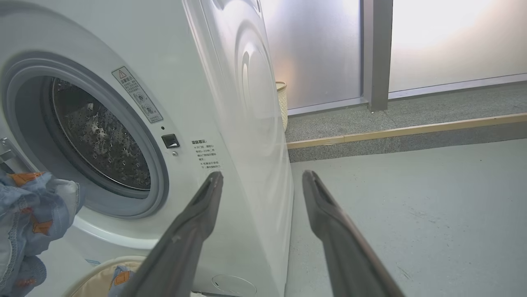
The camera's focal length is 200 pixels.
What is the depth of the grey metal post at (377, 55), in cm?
91.1
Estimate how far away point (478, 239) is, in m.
0.510
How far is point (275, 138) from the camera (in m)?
0.562
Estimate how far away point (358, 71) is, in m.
1.095
